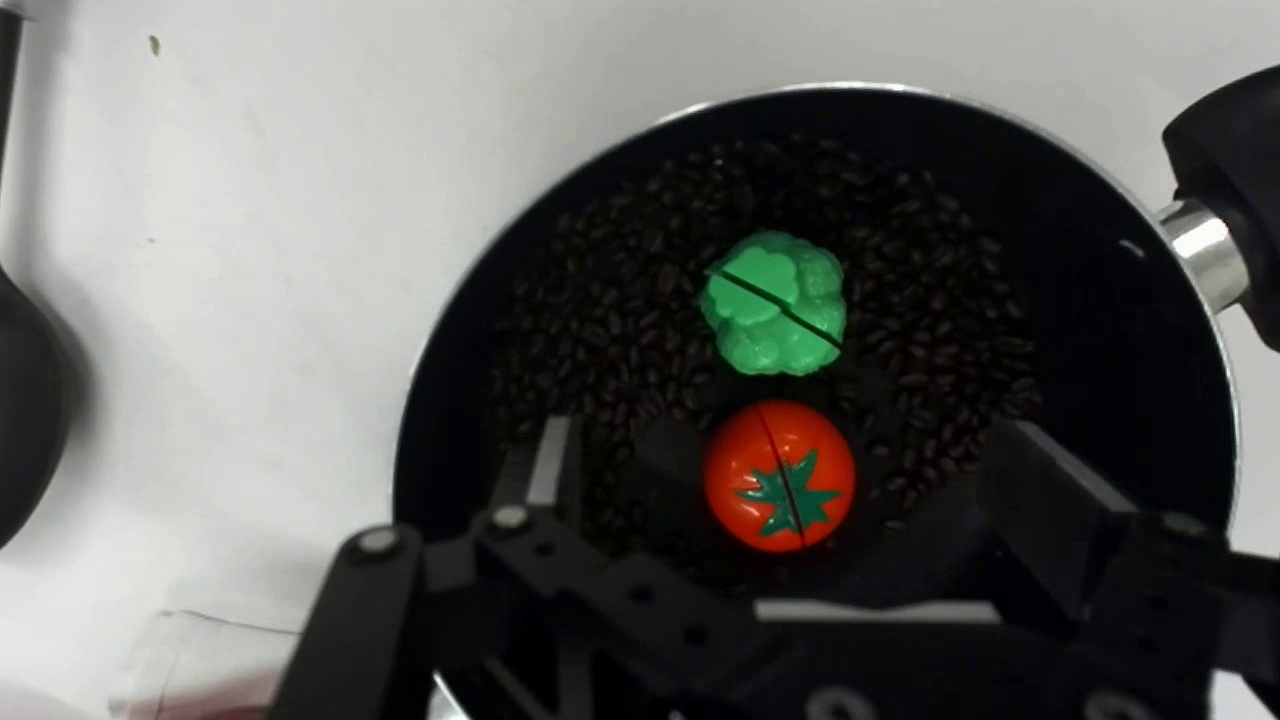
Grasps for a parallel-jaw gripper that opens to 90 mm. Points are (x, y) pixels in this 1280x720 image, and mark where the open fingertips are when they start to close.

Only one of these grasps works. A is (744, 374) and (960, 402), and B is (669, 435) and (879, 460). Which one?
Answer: B

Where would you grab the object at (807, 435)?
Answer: [[680, 486], [868, 431]]

